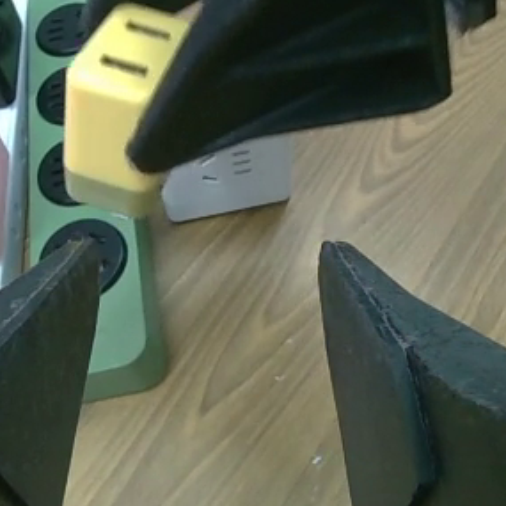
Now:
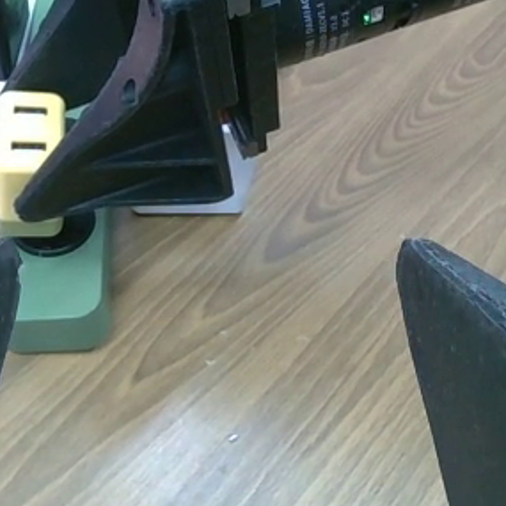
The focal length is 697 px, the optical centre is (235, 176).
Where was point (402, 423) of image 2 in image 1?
hidden
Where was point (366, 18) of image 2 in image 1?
moved
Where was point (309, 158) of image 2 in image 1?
hidden
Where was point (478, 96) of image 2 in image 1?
out of view
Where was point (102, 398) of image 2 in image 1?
[170, 438]
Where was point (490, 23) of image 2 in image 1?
out of view
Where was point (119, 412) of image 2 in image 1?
[191, 451]
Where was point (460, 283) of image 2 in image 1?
on the gripper
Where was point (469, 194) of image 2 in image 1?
out of view
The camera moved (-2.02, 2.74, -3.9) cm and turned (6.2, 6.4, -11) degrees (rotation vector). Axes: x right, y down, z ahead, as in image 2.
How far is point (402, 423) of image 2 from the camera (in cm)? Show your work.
In image 1: hidden, so can't triangulate
Depth ≈ 30.6 cm
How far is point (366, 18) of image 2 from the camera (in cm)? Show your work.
In image 1: it moved, so can't triangulate
Depth ≈ 23.4 cm
